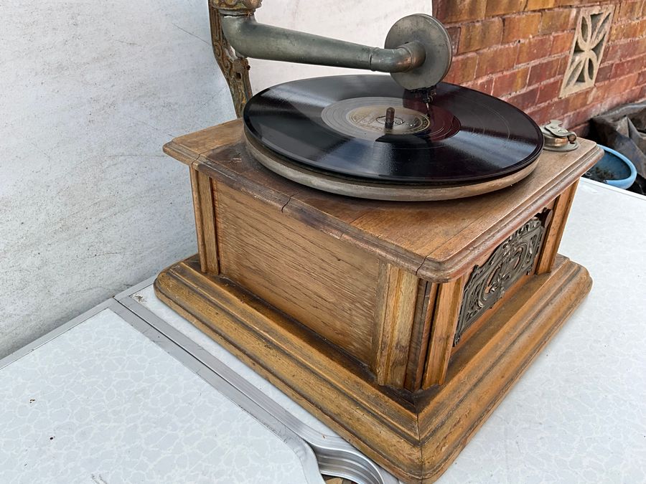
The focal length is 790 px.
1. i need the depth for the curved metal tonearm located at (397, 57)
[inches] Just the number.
25.1
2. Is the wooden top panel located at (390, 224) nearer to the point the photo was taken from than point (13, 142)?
Yes
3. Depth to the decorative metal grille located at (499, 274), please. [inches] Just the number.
26.9
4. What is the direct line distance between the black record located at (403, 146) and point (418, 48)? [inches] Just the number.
3.3
